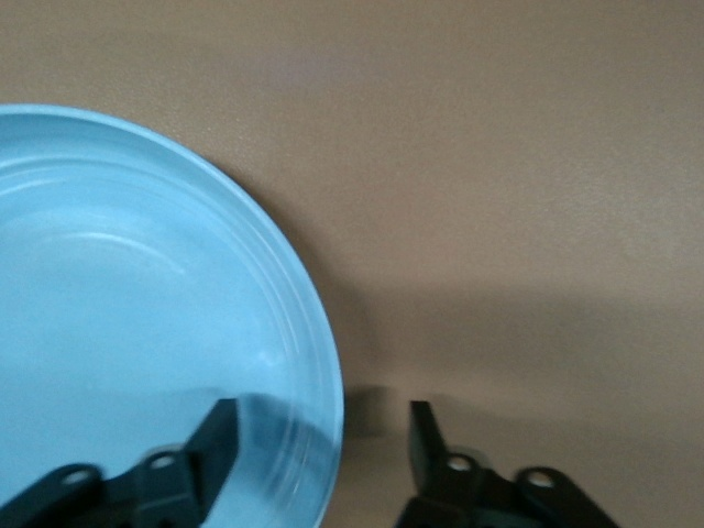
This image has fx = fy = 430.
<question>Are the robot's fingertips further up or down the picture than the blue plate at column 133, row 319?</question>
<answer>The robot's fingertips are further down in the picture.</answer>
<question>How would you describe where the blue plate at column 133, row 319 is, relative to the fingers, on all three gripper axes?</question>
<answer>7.0 cm to the left, 4.1 cm up and 0.4 cm back in the gripper frame.</answer>
